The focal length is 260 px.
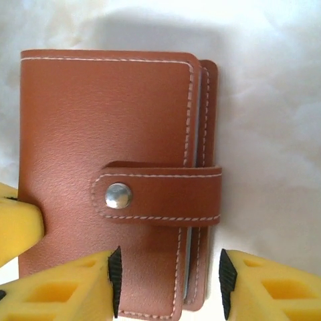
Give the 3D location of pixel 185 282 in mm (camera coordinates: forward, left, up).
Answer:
(105, -10, -49)

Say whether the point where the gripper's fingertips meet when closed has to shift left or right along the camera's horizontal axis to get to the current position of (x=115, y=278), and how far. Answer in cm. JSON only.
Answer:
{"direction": "left", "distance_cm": 1.9}

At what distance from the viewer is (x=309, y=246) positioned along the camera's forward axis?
89 mm

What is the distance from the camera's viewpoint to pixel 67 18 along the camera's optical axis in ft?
0.507

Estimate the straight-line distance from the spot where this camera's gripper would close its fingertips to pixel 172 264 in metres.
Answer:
0.010

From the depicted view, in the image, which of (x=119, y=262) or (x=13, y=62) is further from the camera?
(x=13, y=62)

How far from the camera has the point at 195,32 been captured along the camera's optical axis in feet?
0.358

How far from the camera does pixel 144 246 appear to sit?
0.103 metres

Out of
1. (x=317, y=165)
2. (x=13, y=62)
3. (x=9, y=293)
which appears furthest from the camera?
(x=13, y=62)

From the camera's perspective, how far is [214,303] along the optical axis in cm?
11.0

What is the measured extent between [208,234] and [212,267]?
1.7 centimetres

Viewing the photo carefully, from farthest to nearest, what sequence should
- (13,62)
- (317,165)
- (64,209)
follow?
1. (13,62)
2. (64,209)
3. (317,165)

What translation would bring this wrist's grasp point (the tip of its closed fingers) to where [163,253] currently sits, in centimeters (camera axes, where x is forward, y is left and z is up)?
(0.9, 0.3, 0.0)

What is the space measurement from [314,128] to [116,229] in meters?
0.081

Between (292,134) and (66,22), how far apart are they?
140 millimetres

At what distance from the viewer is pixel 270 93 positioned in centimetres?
9.4

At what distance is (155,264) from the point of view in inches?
4.04

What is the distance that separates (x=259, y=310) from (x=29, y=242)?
0.091 m

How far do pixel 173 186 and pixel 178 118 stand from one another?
0.079 ft

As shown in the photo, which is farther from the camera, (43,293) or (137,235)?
(137,235)

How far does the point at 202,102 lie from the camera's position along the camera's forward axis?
0.100 metres

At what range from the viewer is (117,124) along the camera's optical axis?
0.099 meters

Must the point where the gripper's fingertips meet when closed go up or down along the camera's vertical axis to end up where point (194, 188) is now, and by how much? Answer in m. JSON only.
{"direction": "up", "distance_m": 0.027}

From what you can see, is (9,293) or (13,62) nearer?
(9,293)

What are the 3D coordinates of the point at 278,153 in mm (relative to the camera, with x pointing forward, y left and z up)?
(93, -42, 3)

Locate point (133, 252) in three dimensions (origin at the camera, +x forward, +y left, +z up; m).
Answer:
(0.104, 0.011, -0.036)

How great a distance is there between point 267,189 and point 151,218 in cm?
4.4
